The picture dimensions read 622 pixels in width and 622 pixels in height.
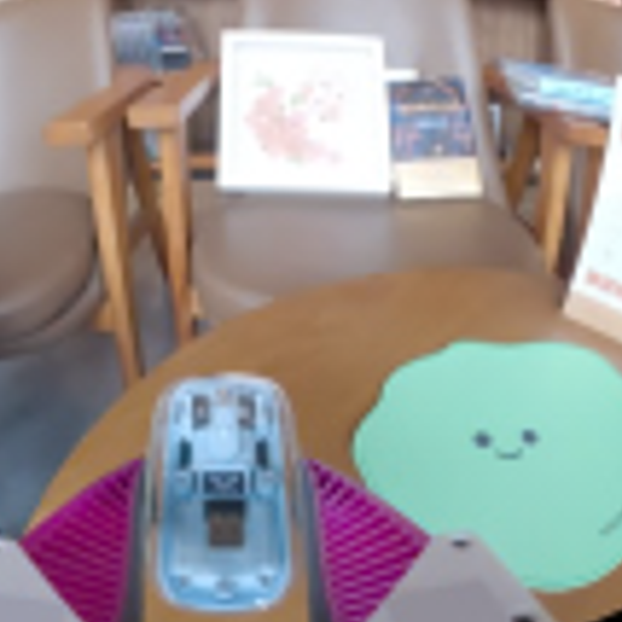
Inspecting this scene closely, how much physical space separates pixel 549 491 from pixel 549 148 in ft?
1.85

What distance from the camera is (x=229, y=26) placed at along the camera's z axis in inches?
70.33

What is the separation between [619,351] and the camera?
393 millimetres

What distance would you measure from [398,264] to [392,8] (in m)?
0.54

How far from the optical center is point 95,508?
0.12 m

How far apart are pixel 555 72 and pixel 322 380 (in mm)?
628

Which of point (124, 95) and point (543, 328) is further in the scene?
point (124, 95)

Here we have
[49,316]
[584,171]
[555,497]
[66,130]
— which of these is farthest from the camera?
[584,171]

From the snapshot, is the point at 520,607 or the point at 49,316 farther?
the point at 49,316

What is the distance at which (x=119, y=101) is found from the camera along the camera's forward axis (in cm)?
63.8

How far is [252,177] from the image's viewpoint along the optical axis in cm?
82.4

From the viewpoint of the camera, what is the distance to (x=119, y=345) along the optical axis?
817 millimetres

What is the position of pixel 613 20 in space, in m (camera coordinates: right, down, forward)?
(0.714, -0.610, 0.835)

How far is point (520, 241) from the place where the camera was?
28.88 inches

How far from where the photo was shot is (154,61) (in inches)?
63.36

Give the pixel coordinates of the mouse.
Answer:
[223, 497]

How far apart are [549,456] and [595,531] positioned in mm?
68

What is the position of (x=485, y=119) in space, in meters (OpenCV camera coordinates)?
(0.340, -0.349, 0.872)
